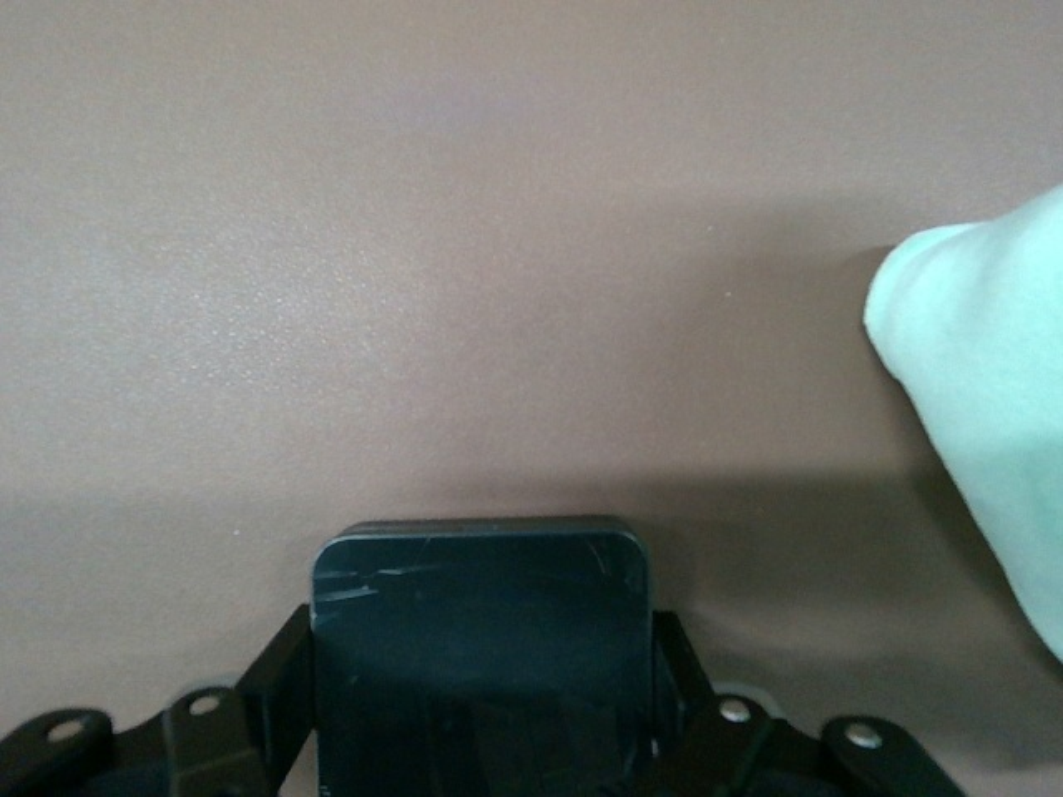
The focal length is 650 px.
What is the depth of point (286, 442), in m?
0.150
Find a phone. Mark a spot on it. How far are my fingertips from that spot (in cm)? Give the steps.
Where the fingertips would meet: pixel (493, 635), depth ~ 16.4 cm
Phone: pixel (485, 663), depth ~ 13.6 cm
Ahead = object depth - fingertip depth = 13.6 - 16.4 = -2.8 cm
Right of the fingertips ~ 0.0 cm
Down from the fingertips ~ -0.4 cm
Distance = sqrt(ahead**2 + right**2 + down**2) = sqrt((-2.8)**2 + 0.0**2 + (-0.4)**2) = 2.8 cm
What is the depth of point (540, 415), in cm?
15.1
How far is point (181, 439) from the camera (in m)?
0.149
